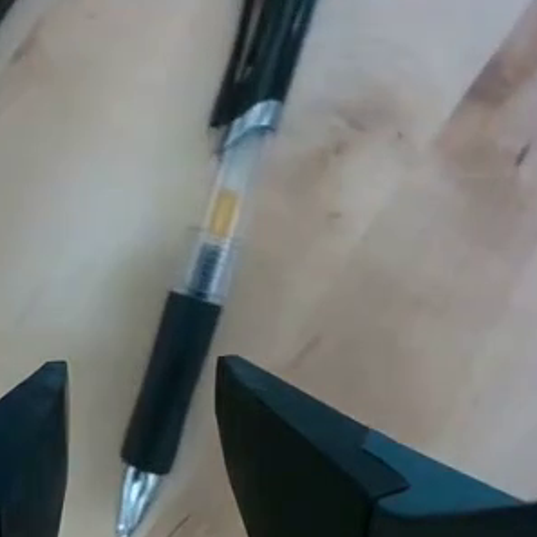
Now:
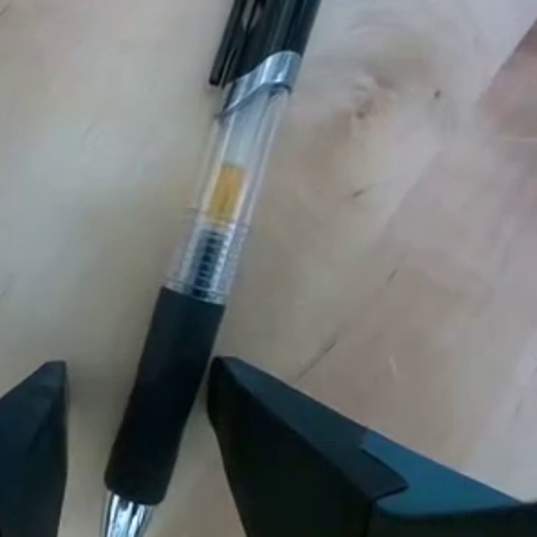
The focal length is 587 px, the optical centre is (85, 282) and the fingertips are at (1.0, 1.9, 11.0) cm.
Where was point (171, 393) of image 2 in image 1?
[176, 380]
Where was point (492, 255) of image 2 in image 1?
[449, 269]
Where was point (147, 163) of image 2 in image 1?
[158, 190]
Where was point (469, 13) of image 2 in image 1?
[424, 68]
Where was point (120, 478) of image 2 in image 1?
[133, 453]
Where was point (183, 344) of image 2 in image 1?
[187, 338]
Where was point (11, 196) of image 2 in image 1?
[45, 219]
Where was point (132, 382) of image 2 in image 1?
[144, 371]
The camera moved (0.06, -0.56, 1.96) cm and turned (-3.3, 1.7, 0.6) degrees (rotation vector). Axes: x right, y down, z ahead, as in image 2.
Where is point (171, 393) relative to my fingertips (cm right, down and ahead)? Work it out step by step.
Match in image 1: (176, 380)
Lens distortion: small
Corrected for the turn = (176, 380) rotated by (3.3, -1.7, -0.6) degrees = (158, 344)
Parallax in y = 344 - 393 = -49 px
Pixels from centre = 344 - 282 = 62 px
Depth = (focal length * move down - pixels from centre * move ahead) / parallax = (587 * (-0.56) - 62 * 1.96) / (-49) = (-328.72 - 121.52) / (-49) = -450.24 / (-49) = 9.2 cm
Right of the camera = (x - centre x) * depth / focal length = (171 - 85) * 9.2 / 587 = 1.3 cm
Down from the camera = (y - centre y) * depth / focal length = (393 - 282) * 9.2 / 587 = 1.7 cm
Offset = (right, down, depth) - fingertips = (1.3, 1.7, 9.2) - (1.0, 1.9, 11.0) = (0.3, -0.2, -1.8) cm
Would the fingertips close on that exact spot? yes
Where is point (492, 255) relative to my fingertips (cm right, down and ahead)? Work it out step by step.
Match in image 1: (449, 269)
Lens distortion: small
Corrected for the turn = (449, 269) rotated by (3.3, -1.7, -0.6) degrees = (426, 232)
Parallax in x = 426 - 492 = -66 px
Pixels from centre = 426 - 85 = 341 px
Depth = (focal length * move right - pixels from centre * move ahead) / parallax = (587 * 0.06 - 341 * 1.96) / (-66) = (35.22 - 668.36) / (-66) = -633.14 / (-66) = 9.6 cm
Right of the camera = (x - centre x) * depth / focal length = (492 - 85) * 9.6 / 587 = 6.7 cm
Down from the camera = (y - centre y) * depth / focal length = (255 - 282) * 9.6 / 587 = -0.4 cm
Offset = (right, down, depth) - fingertips = (6.7, -0.4, 9.6) - (1.0, 1.9, 11.0) = (5.7, -2.3, -1.4) cm
Would the fingertips close on that exact spot? no
